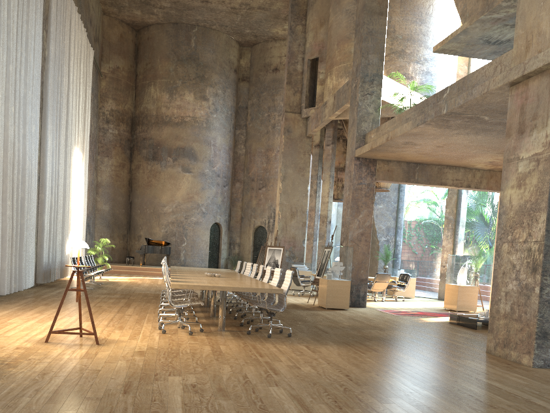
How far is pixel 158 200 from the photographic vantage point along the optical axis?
1083 inches

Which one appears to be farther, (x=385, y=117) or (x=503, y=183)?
(x=385, y=117)

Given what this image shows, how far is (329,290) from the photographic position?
13.7 meters

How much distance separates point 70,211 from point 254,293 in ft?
33.1

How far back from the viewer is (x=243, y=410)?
4.41 m

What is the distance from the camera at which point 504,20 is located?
12094 millimetres

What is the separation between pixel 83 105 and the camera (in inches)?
844

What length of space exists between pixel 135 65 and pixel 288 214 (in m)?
12.7

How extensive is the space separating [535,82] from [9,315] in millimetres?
8547

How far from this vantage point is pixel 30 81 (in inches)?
540

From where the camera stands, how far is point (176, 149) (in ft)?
90.6

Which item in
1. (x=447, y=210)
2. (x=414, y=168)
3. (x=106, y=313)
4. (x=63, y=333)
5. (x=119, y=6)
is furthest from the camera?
(x=119, y=6)

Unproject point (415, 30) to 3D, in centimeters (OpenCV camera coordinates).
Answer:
(429, -528, 1849)

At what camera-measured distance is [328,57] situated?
2012cm

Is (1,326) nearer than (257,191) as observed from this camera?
Yes

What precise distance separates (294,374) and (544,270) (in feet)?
12.0

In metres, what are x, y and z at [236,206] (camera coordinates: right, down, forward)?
(-2.00, 0.00, 29.89)

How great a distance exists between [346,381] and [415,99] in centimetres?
1364

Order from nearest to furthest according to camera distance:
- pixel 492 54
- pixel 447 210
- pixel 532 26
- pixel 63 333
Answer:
1. pixel 63 333
2. pixel 532 26
3. pixel 492 54
4. pixel 447 210

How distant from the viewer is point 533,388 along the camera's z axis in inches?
233

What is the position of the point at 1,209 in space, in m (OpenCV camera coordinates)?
(-5.37, 0.07, 11.42)

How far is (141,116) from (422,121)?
19798mm

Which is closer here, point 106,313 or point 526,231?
point 526,231
